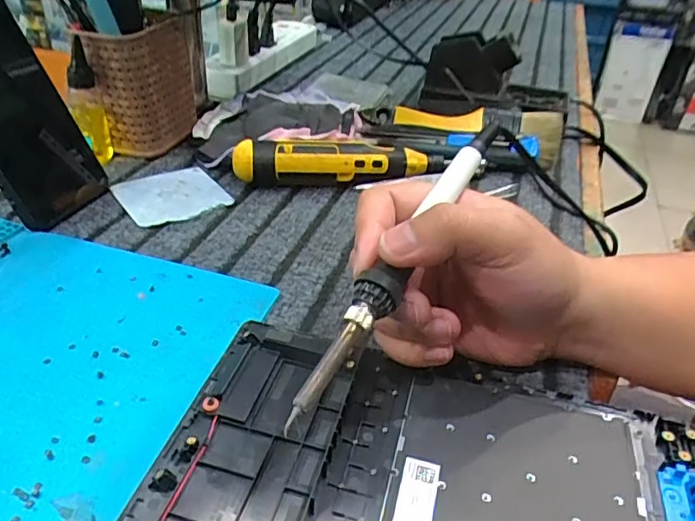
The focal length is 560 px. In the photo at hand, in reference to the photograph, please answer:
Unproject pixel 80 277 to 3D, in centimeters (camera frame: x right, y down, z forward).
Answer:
(-17.2, 1.1, 36.0)

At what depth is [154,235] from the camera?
406 millimetres

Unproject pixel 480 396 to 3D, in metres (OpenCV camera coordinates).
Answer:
(0.070, 0.071, 0.292)

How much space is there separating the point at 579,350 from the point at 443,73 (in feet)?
1.451

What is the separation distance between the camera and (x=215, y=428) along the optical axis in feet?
0.864

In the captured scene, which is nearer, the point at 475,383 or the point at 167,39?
the point at 475,383

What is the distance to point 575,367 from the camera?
0.317 metres

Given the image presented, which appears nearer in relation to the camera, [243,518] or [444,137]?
[243,518]

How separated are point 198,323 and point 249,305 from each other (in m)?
0.032

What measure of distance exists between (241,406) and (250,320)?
0.066 metres

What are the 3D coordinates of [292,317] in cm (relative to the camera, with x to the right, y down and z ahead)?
(-3.3, 3.5, 34.0)

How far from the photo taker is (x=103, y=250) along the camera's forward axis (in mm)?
384

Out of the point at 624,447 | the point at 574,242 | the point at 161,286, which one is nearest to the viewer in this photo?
the point at 624,447

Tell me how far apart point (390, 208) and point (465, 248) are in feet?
0.156

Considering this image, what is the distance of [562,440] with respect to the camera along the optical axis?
0.891ft

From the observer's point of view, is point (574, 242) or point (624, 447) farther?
point (574, 242)

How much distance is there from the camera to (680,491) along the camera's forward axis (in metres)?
0.252

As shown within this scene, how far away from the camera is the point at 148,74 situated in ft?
1.579

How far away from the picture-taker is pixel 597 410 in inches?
11.37

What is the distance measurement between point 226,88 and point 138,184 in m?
0.241

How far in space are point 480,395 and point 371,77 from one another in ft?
1.898

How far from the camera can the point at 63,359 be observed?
299 millimetres

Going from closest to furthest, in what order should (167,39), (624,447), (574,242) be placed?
(624,447) → (574,242) → (167,39)
